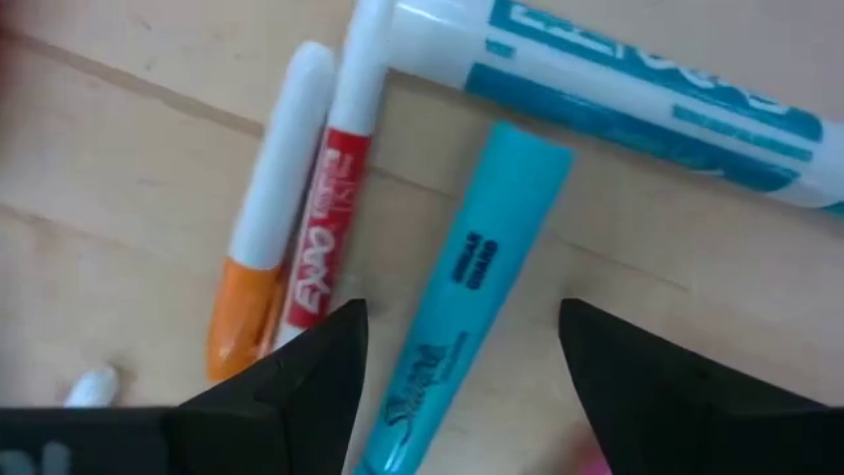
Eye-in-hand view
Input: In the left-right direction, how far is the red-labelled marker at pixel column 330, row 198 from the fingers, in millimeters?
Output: left: 31 millimeters
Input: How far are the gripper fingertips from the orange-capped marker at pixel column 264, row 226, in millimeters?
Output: 53 millimeters
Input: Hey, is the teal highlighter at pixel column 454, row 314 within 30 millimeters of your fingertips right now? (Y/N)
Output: Y
